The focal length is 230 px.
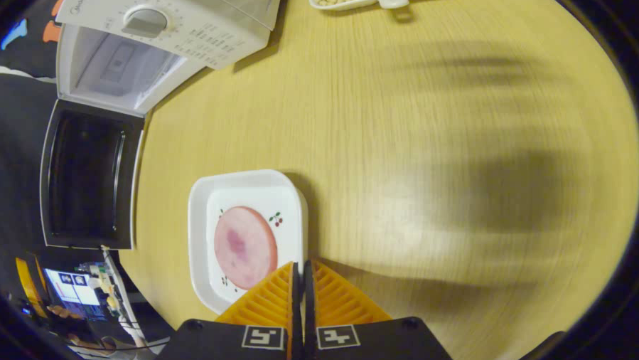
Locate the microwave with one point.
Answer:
[173,6]

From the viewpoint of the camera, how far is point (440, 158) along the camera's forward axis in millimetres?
115

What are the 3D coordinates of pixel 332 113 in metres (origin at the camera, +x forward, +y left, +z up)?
(0.155, -0.010, 0.053)

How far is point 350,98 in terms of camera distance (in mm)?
148

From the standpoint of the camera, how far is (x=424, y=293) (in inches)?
4.34

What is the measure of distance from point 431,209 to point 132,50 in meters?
0.540

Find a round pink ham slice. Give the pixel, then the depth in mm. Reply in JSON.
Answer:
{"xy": [245, 247], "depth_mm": 170}

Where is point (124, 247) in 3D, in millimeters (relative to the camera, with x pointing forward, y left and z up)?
(352, 435, -183)

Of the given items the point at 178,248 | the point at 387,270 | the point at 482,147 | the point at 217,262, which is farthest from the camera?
the point at 178,248

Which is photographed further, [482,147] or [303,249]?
[303,249]

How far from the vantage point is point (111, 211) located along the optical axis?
0.332m

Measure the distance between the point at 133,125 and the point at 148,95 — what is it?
134mm

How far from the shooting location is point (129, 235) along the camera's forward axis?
1.196ft

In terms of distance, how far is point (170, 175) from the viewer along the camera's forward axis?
0.288 m

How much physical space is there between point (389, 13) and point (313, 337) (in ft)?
0.780

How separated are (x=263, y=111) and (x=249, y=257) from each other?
5.65 inches

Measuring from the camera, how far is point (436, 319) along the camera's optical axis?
102 millimetres

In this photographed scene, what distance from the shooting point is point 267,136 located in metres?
0.186

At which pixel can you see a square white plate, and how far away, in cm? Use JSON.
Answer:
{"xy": [247, 188], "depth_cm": 18.4}

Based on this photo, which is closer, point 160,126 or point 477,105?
point 477,105
